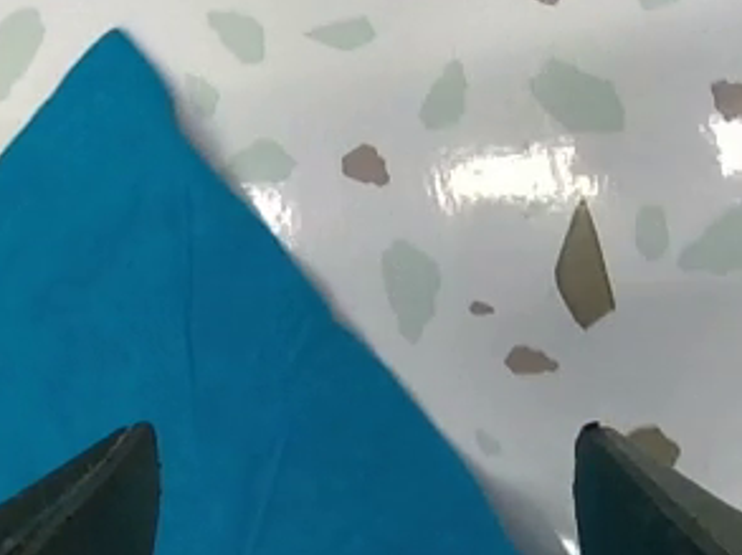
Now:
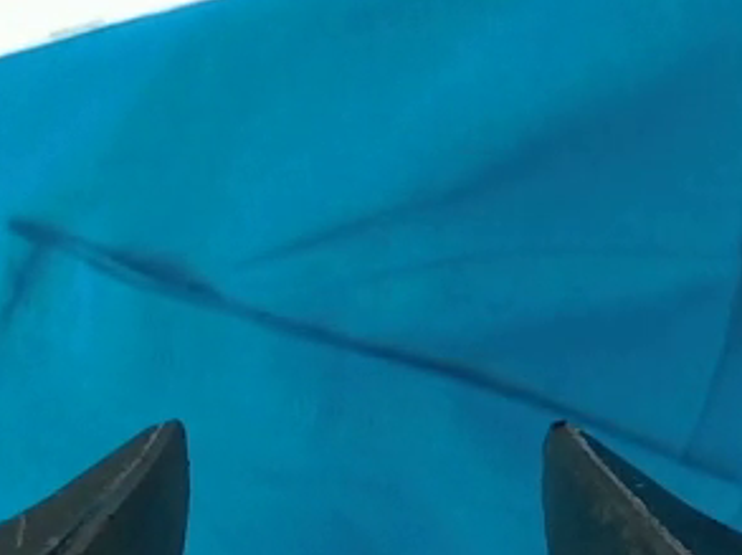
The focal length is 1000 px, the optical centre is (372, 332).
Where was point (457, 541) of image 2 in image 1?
out of view
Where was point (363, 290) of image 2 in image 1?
out of view
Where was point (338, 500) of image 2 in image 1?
out of view
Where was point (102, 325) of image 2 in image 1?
out of view
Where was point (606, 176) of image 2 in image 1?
out of view
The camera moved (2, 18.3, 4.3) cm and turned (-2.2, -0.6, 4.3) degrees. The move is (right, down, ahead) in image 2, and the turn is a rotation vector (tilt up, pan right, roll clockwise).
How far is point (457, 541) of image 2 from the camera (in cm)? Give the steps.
Same point in image 1: out of view, so can't triangulate
Depth ≈ 22.8 cm
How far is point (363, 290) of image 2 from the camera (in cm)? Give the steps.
Same point in image 1: out of view, so can't triangulate
Depth ≈ 22.0 cm
